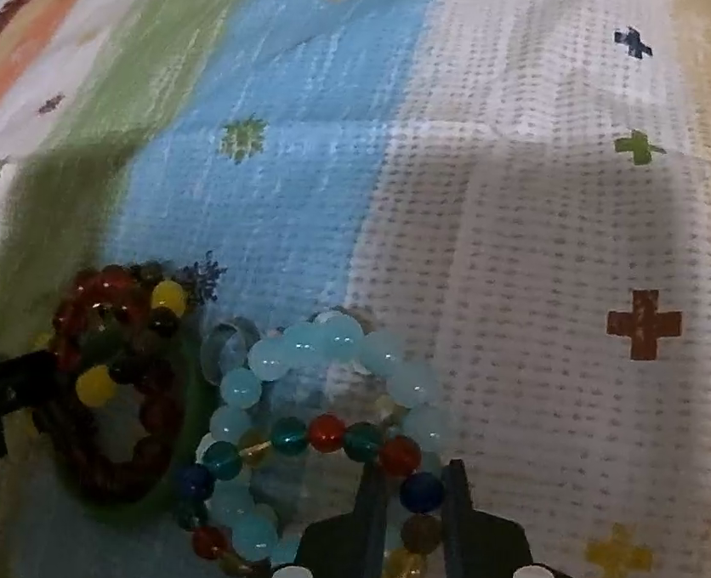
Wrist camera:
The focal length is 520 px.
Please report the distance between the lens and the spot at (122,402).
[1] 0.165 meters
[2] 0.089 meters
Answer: 1
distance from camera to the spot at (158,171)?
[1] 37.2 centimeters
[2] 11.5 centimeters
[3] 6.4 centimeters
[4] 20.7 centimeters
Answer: 4
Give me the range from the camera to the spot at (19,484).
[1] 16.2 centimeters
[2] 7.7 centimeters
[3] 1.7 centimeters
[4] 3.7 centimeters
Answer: 1
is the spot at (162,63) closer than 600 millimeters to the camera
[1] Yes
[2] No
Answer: 1
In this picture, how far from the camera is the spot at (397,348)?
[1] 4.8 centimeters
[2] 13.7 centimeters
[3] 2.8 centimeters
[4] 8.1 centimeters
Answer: 2
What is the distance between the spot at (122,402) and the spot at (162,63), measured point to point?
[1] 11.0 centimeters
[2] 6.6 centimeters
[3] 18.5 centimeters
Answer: 3
